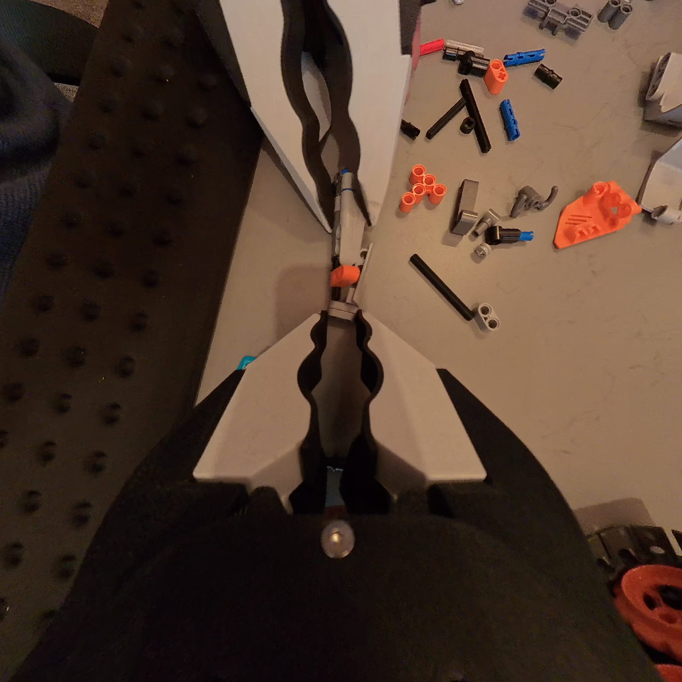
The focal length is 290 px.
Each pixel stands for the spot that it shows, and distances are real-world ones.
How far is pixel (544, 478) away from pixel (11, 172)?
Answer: About 10.5 in apart.
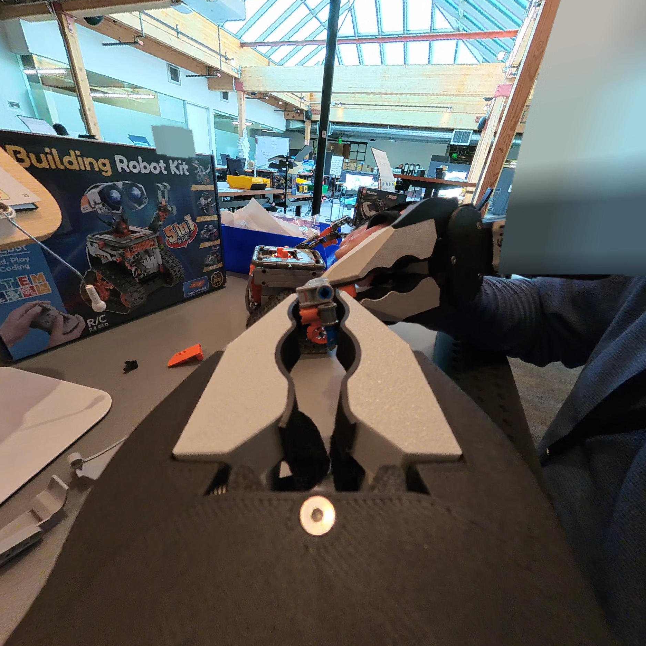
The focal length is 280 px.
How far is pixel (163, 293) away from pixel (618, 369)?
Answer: About 21.8 in apart.
